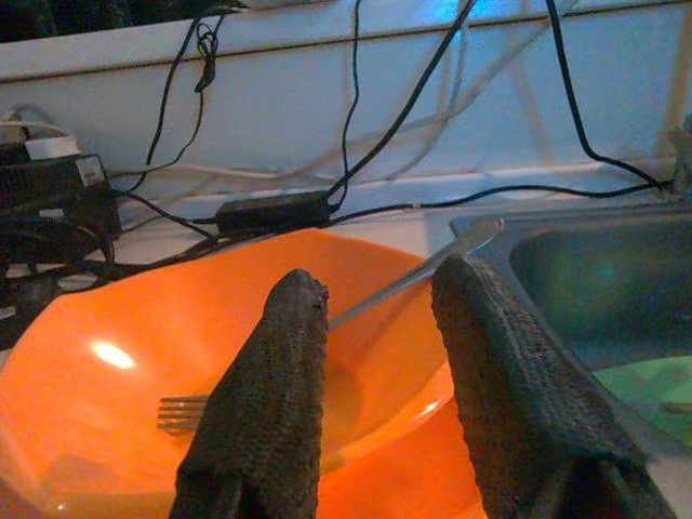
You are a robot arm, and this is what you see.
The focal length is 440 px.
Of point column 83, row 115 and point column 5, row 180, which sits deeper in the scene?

Point column 83, row 115.

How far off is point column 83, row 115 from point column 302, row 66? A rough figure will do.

11 inches.

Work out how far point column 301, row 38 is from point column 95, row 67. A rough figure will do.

10 inches.

